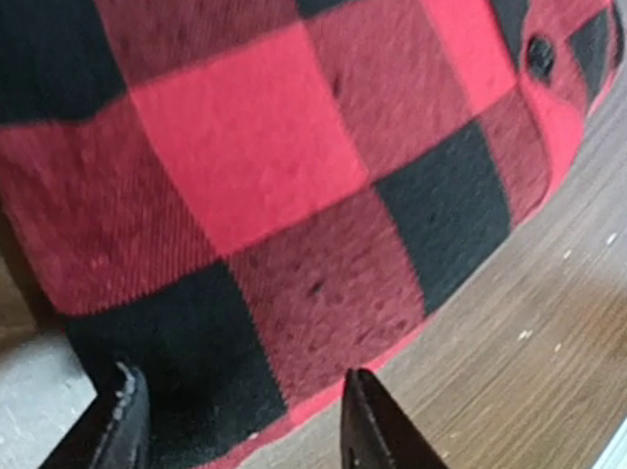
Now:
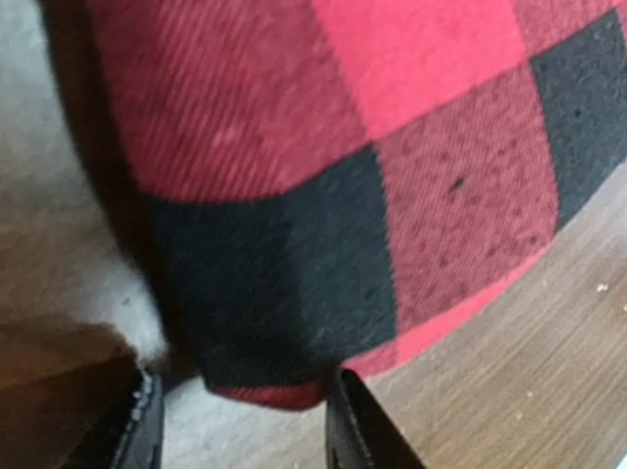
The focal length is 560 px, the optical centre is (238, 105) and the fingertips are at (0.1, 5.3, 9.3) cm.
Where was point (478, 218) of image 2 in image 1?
[341, 313]
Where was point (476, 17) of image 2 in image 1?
[314, 157]
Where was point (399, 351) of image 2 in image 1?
[293, 418]
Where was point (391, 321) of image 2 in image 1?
[277, 397]
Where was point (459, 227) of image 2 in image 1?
[324, 321]
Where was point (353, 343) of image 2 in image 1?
[247, 416]
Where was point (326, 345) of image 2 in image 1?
[223, 420]
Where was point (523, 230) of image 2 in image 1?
[389, 318]
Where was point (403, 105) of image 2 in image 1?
[246, 230]
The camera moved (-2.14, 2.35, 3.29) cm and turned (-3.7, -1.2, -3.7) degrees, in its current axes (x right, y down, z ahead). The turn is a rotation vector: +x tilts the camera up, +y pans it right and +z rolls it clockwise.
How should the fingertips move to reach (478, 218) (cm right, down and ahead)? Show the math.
Same point in image 1: (341, 313)
Lens distortion: too large to triangulate
Depth ≈ 9.0 cm
Right of the camera ≈ 4.2 cm
Down from the camera ≈ 2.0 cm
Offset = (right, down, depth) - fingertips = (4.2, 2.0, 9.0) - (0.1, 5.3, 9.3) = (4.1, -3.3, -0.3) cm
Would closing now pinch that exact spot? no
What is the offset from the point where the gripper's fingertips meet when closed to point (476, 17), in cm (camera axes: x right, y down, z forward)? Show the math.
Same point in image 1: (314, 157)
Lens distortion: too large to triangulate
Depth ≈ 8.8 cm
Right of the camera ≈ 4.0 cm
Down from the camera ≈ -1.5 cm
Offset = (right, down, depth) - fingertips = (4.0, -1.5, 8.8) - (0.1, 5.3, 9.3) = (3.9, -6.8, -0.5) cm
Would closing now pinch that exact spot? no
